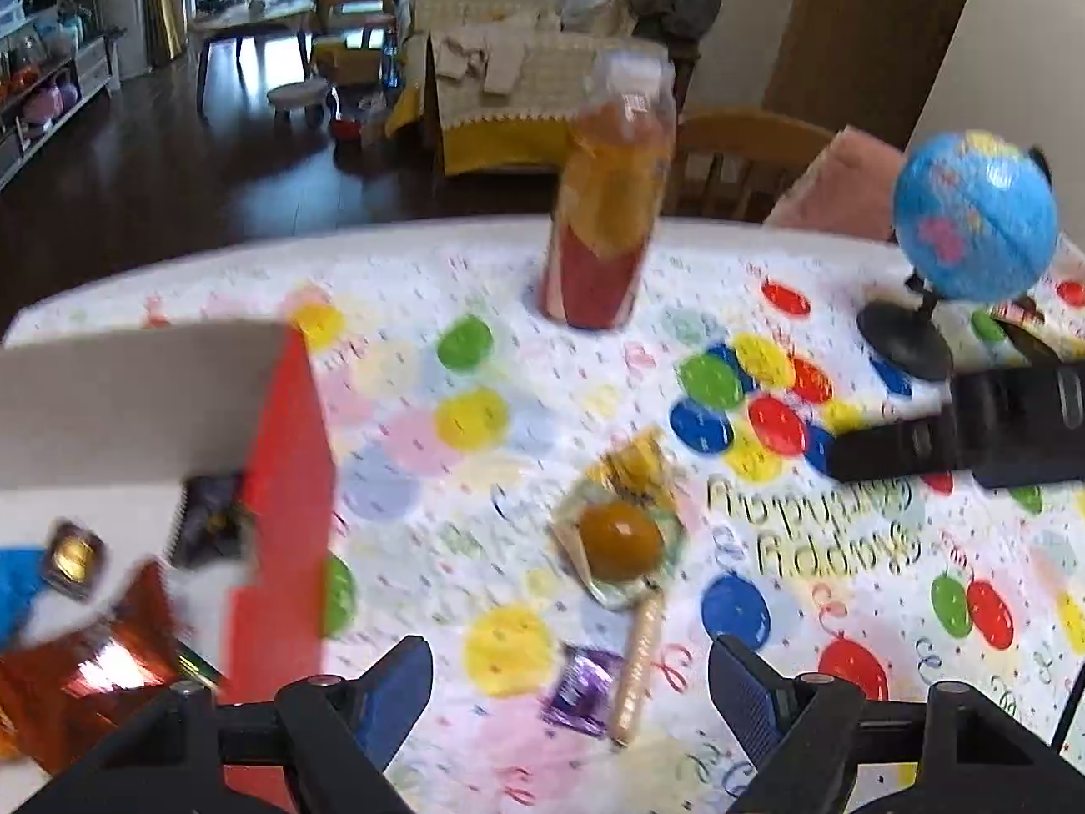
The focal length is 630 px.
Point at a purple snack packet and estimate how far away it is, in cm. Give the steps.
Pixel: (580, 700)
Edge pixels: (559, 681), (610, 696)
Size in pixels = √((610 − 559)² + (696 − 681)²) = 53 px
Real size ≈ 2.4 cm
Distance = focal length × real size ÷ size in pixels = 630 × 2.4 ÷ 53 = 28.5 cm
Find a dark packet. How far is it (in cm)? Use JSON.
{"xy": [209, 531], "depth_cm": 26.6}
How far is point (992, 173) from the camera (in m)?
0.314
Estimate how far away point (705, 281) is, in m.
0.480
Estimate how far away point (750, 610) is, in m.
0.312
